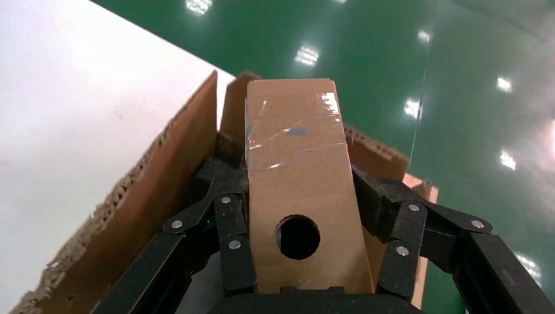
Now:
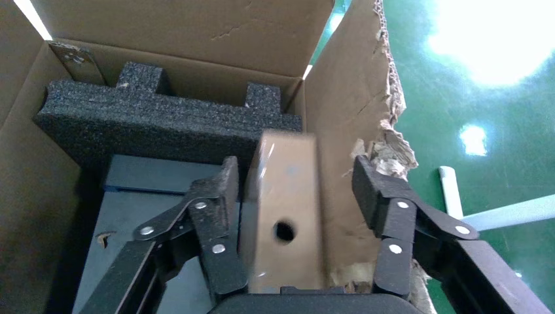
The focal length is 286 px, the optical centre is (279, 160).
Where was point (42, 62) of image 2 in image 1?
[209, 144]
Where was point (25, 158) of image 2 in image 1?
[178, 199]
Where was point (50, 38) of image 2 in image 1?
[218, 129]
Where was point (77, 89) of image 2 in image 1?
[222, 168]
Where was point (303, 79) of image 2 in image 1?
hidden
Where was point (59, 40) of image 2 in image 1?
[222, 132]
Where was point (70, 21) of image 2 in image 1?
[236, 128]
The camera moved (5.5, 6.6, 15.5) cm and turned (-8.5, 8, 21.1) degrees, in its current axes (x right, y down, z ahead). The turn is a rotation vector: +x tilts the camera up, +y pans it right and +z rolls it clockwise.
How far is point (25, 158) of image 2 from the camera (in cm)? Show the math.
Match in image 1: (178, 199)
Lens distortion: small
With the camera's turn undone = (178, 199) rotated by (8.5, -8, -21.1) degrees = (148, 201)
Parallax in x = 148 - 25 = 123 px
Pixels from centre = 148 - 279 = -131 px
Depth = (focal length * move right - pixels from centre * move ahead) / parallax = (286 * 5.5 - (-131) * 15.5) / 123 = (1573 - (-2030.5)) / 123 = 3603.5 / 123 = 29.3 cm
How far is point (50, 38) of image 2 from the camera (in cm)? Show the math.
Match in image 1: (218, 129)
Lens distortion: small
With the camera's turn undone = (218, 129) rotated by (8.5, -8, -21.1) degrees = (158, 117)
Parallax in x = 158 - 50 = 108 px
Pixels from centre = 158 - 279 = -121 px
Depth = (focal length * move right - pixels from centre * move ahead) / parallax = (286 * 5.5 - (-121) * 15.5) / 108 = (1573 - (-1875.5)) / 108 = 3448.5 / 108 = 31.9 cm
